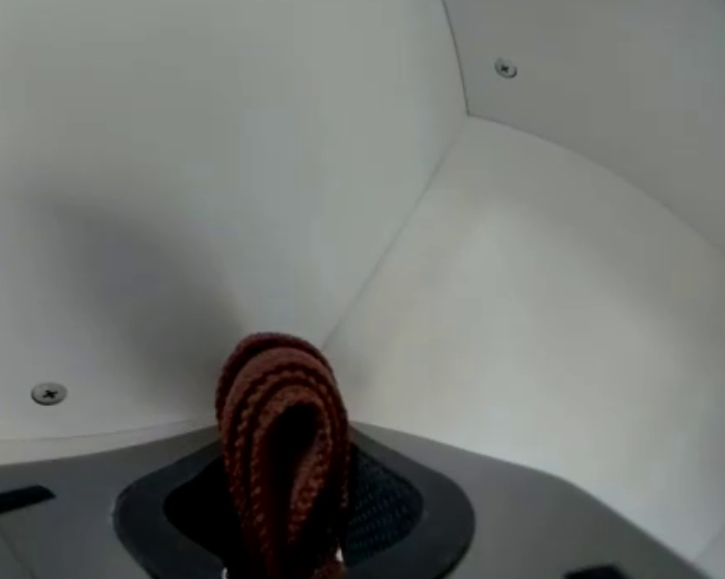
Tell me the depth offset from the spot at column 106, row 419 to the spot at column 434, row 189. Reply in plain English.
The spot at column 434, row 189 sits 12.5 cm further back.
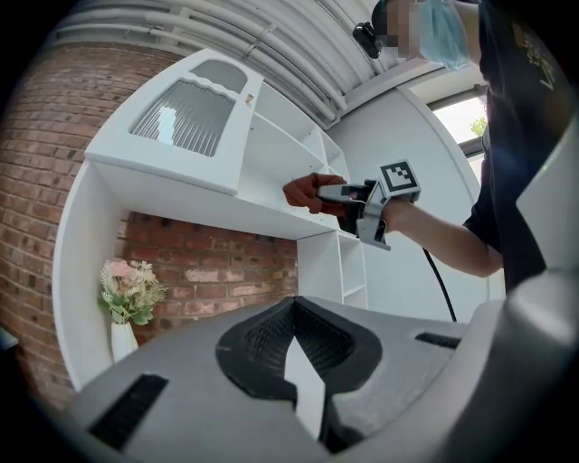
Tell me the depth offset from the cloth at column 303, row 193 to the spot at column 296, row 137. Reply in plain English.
The spot at column 296, row 137 sits 47.7 cm further back.
